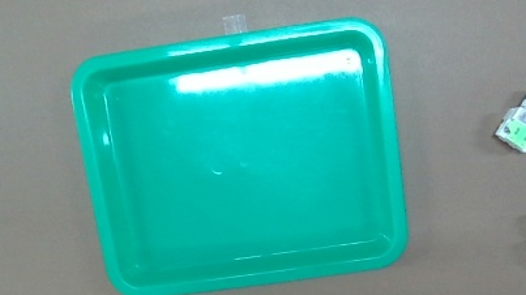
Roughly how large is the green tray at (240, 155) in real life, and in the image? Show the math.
True size ≈ 32.9 cm
Edge pixels: (88, 181), (397, 138)
Size in pixels = √((397 − 88)² + (181 − 138)²) = 312 px
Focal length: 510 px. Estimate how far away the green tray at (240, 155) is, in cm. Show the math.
Depth = focal length × true size / size in pixels = 510 × 32.9 / 312 = 53.8 cm
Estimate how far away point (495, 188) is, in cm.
56.2
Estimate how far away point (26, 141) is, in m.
0.563
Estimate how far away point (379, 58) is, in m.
0.510
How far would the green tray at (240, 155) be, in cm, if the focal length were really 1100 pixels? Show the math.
Depth = focal length × true size / size in pixels = 1100 × 32.9 / 312 = 116.0 cm
